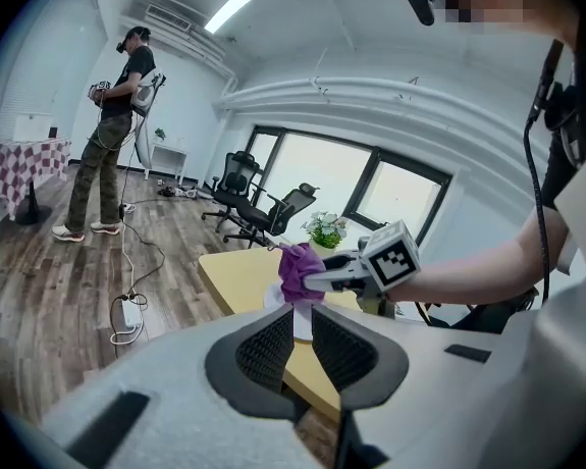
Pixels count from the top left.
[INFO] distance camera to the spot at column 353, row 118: 4.8 feet
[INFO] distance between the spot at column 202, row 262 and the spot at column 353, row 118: 6.7 feet
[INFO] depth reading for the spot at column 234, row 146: 9.4 feet
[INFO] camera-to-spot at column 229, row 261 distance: 1.2 feet
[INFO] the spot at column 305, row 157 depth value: 7.4 feet
